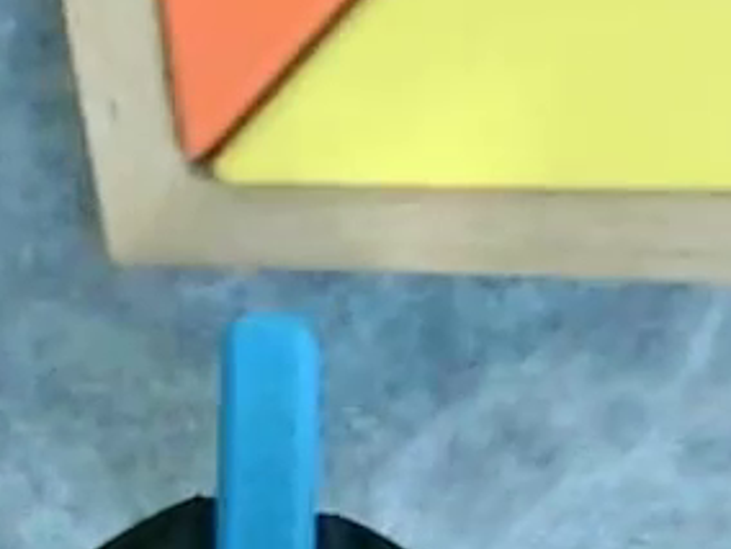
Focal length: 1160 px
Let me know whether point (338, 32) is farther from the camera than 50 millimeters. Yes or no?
Yes.
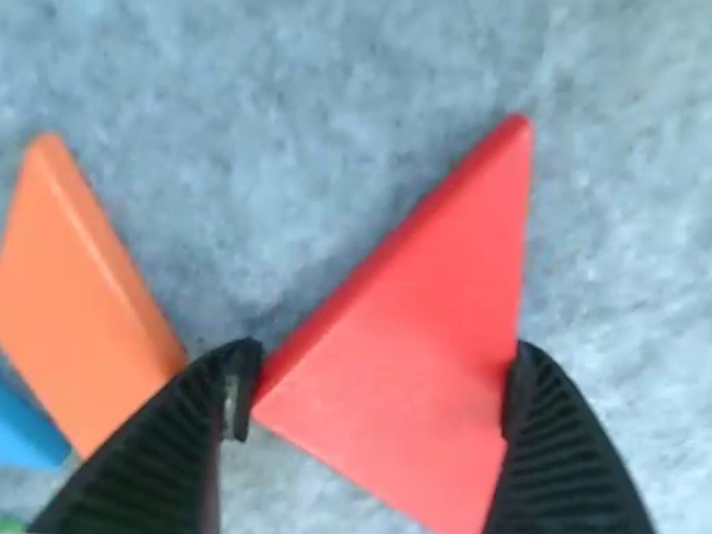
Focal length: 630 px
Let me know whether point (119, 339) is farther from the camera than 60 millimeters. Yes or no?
Yes.
